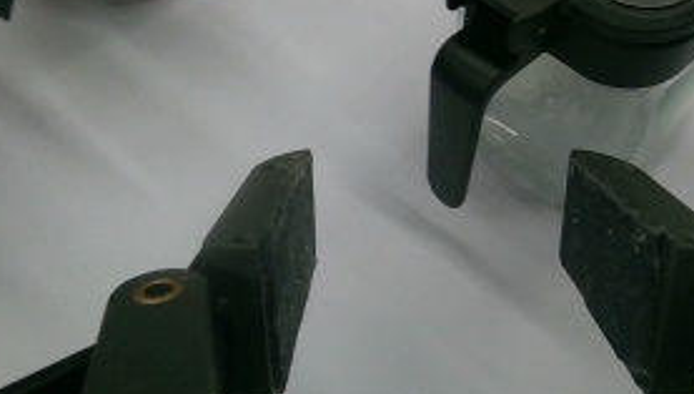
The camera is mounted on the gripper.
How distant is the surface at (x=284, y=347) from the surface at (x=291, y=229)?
about 1.8 centimeters
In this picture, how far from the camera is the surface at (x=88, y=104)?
about 25.7 centimeters
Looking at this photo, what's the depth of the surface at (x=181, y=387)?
about 5.6 centimeters
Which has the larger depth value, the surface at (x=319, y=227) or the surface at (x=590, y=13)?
the surface at (x=319, y=227)
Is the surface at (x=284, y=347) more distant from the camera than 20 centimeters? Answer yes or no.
no
